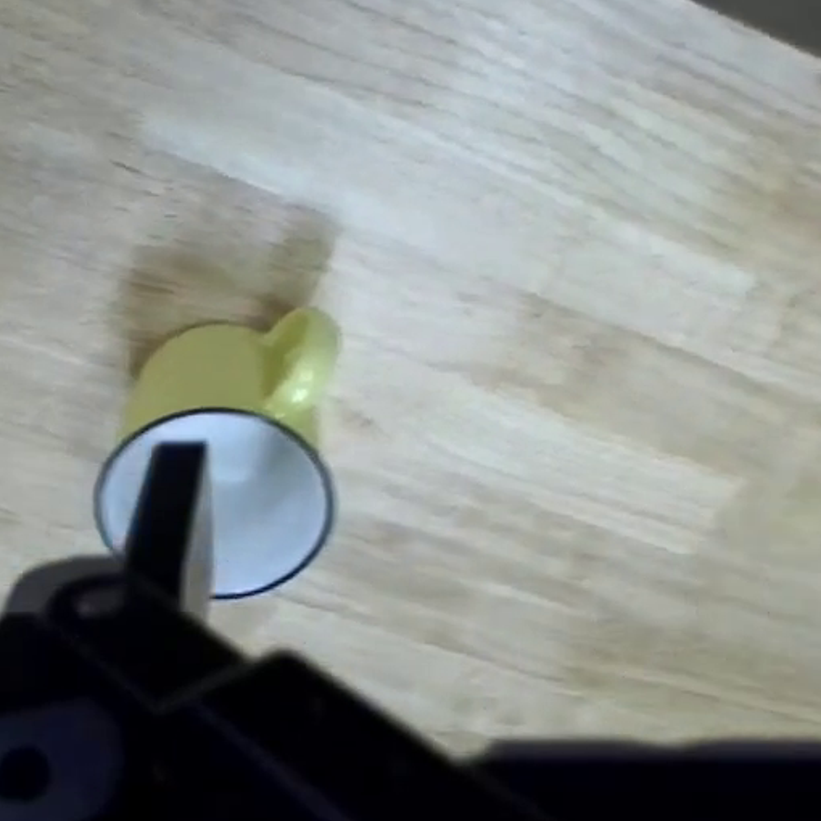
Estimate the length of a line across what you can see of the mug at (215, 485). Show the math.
Real span ~ 11.3 cm
Opposite edges: (212, 586), (220, 324)
Span in pixels = sqrt((220 - 212)**2 + (586 - 324)**2) = 262 px
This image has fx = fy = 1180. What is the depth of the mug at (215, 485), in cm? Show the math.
Distance = focal length * real span / span in pixels = 1180 * 11.3 / 262 = 50.9 cm
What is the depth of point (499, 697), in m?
0.65
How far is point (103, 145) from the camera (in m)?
0.49
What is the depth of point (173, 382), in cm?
49.0
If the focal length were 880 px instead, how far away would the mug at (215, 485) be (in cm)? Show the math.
Distance = focal length * real span / span in pixels = 880 * 11.3 / 262 = 38.0 cm
